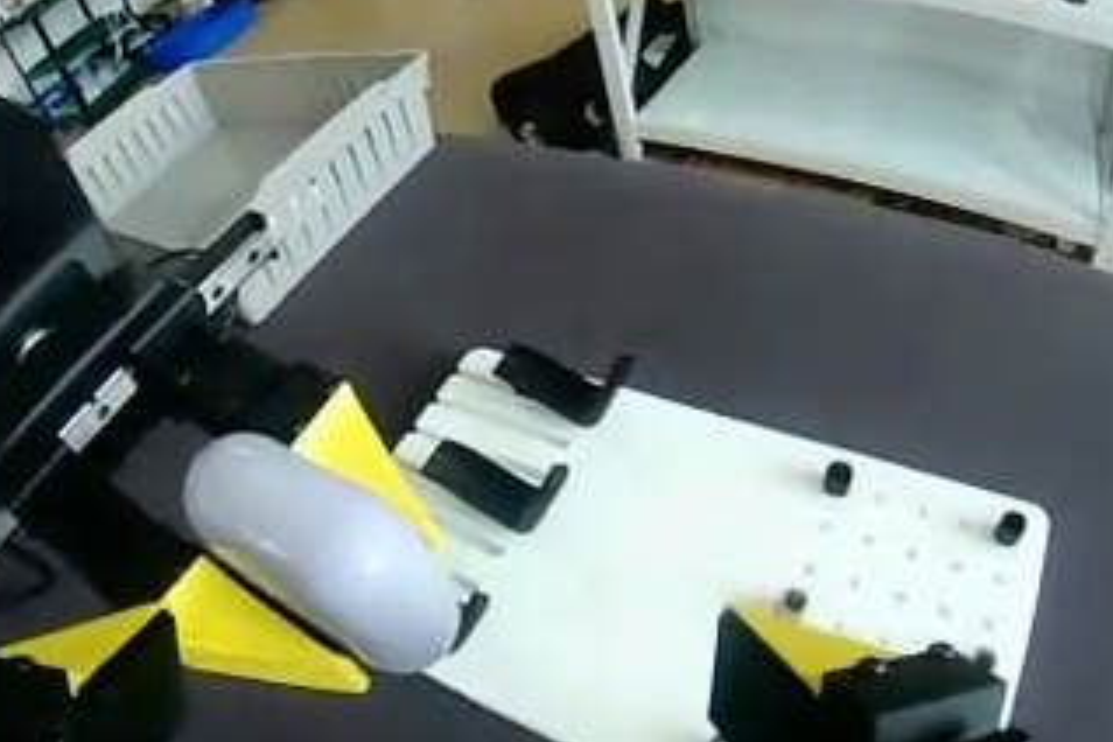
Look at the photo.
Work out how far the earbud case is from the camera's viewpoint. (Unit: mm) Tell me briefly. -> Estimated at 111 mm.
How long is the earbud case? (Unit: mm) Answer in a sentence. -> I make the earbud case about 55 mm.
